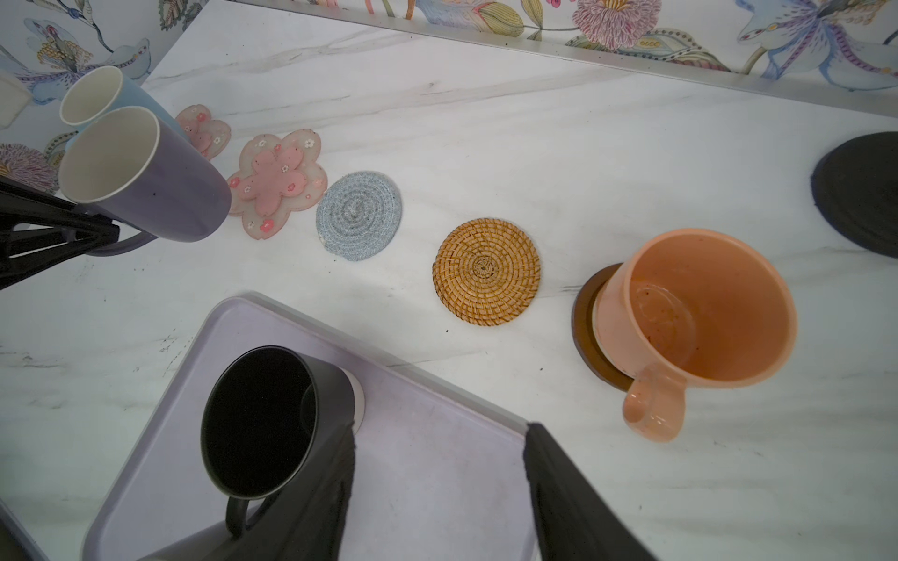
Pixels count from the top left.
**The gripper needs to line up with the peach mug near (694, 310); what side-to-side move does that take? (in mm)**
Right: 206 mm.

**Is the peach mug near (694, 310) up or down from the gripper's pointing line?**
Down.

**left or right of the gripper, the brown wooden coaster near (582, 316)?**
Right.

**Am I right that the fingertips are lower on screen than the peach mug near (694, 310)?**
Yes.

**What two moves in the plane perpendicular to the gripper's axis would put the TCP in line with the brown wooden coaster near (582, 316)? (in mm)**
Right: 129 mm, down: 76 mm.

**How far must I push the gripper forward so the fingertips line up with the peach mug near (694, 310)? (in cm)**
15.3 cm.

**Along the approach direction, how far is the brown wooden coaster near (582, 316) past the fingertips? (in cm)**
17.7 cm.

